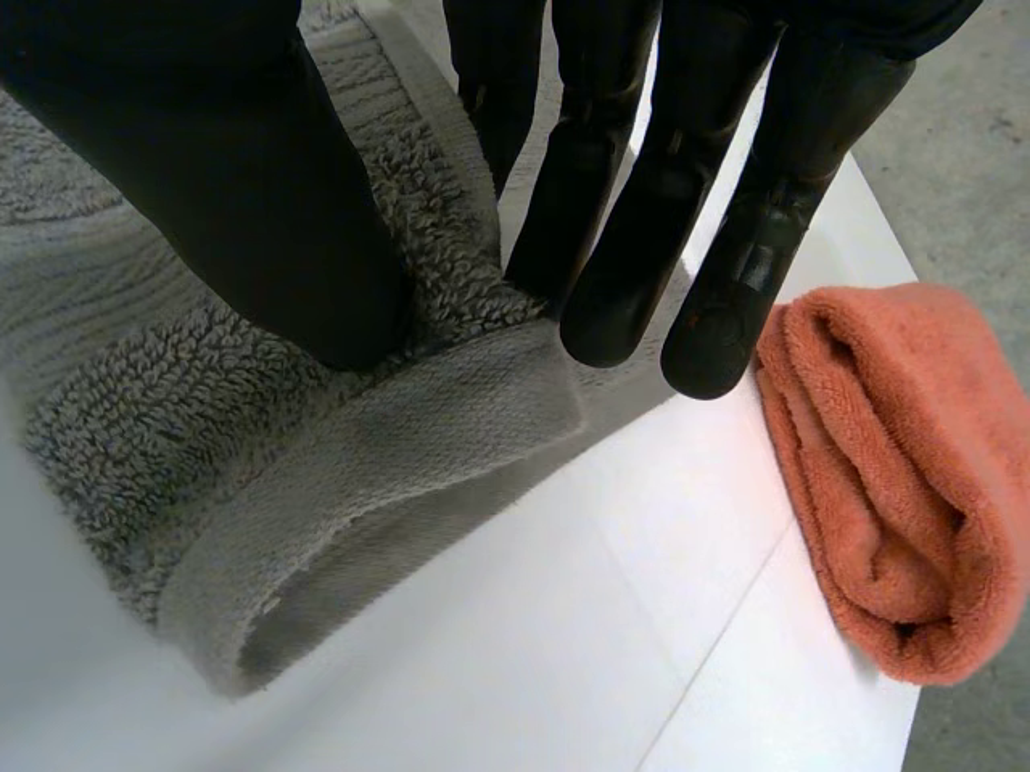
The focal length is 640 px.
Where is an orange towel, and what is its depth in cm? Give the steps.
Pixel: (895, 402)
Edge pixels: (858, 289), (980, 665)
Size in pixels = sqrt((980 - 858)^2 + (665 - 289)^2) = 395 px
True size ≈ 17.3 cm
Depth = focal length * true size / size in pixels = 640 * 17.3 / 395 = 28.0 cm
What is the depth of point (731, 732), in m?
0.239
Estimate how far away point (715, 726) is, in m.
0.234
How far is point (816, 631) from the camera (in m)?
0.295
